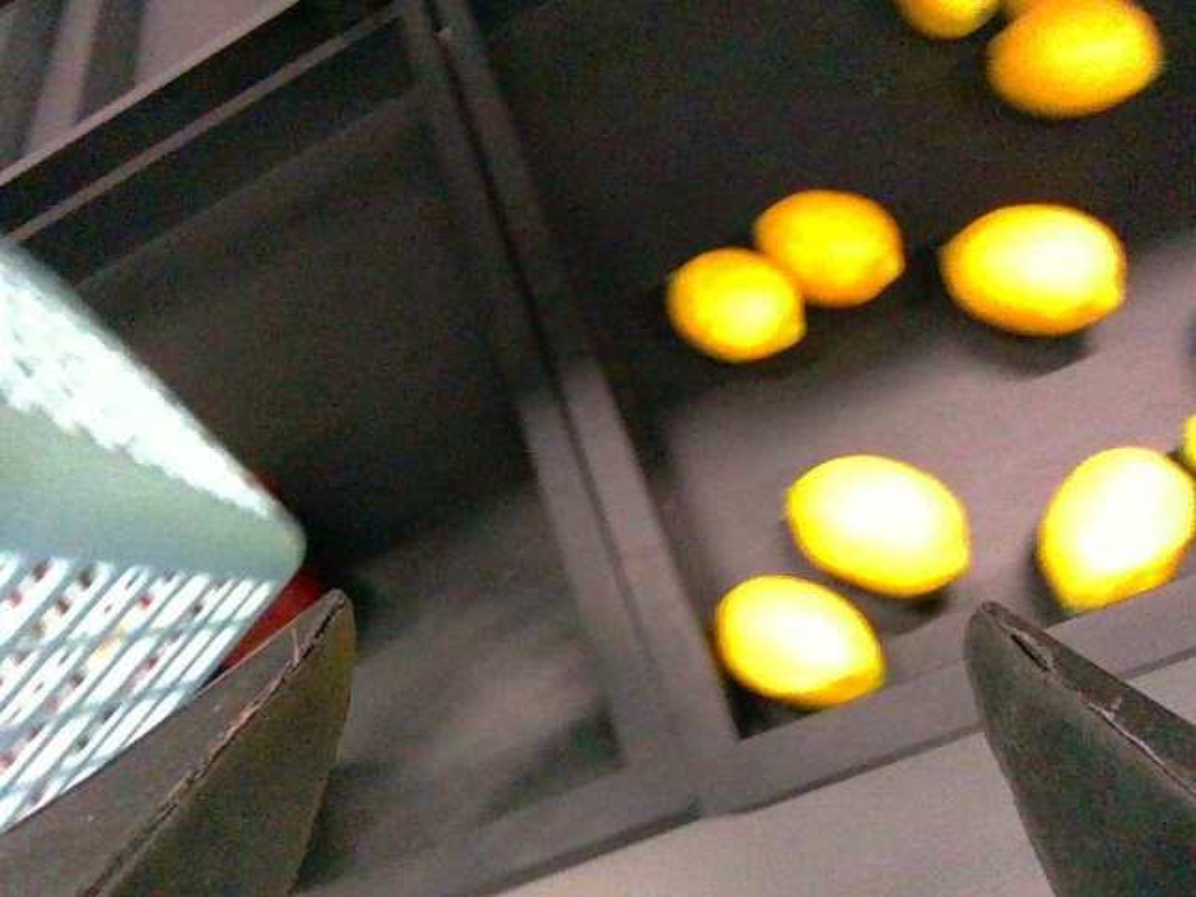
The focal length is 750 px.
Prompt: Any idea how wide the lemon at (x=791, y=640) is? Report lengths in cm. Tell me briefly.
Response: Close to 7.6 cm.

